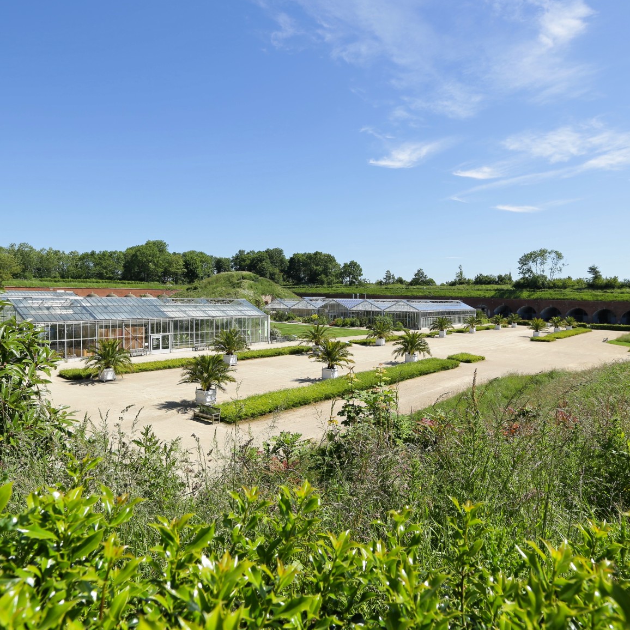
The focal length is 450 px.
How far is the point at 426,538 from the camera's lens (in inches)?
108

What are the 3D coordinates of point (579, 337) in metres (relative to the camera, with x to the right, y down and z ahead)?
(21.18, 1.83, 35.71)

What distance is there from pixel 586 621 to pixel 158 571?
1732mm

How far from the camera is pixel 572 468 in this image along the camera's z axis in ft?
14.5

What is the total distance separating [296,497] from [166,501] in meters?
1.51

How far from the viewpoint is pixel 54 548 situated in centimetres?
167

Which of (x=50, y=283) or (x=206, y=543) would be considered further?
(x=50, y=283)

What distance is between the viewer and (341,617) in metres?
1.71

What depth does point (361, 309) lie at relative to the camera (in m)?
45.3

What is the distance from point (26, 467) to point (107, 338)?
21.2 m

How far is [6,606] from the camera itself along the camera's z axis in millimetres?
1158

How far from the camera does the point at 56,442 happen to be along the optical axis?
3.99 meters

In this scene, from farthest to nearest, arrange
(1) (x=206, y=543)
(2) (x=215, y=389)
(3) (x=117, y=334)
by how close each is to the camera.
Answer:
1. (3) (x=117, y=334)
2. (2) (x=215, y=389)
3. (1) (x=206, y=543)

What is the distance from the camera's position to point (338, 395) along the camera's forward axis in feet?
48.2

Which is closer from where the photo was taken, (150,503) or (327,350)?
(150,503)

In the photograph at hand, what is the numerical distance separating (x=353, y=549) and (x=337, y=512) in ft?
3.47

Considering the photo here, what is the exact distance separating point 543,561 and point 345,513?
1278 mm

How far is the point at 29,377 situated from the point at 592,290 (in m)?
67.1

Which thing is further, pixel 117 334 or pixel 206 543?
pixel 117 334

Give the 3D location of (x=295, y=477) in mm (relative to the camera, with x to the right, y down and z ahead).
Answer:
(-198, 1669, 4608)

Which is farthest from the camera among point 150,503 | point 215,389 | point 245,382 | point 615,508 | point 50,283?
point 50,283

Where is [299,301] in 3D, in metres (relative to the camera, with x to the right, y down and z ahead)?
(-1.80, -1.60, 52.46)

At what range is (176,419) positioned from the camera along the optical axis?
40.9ft
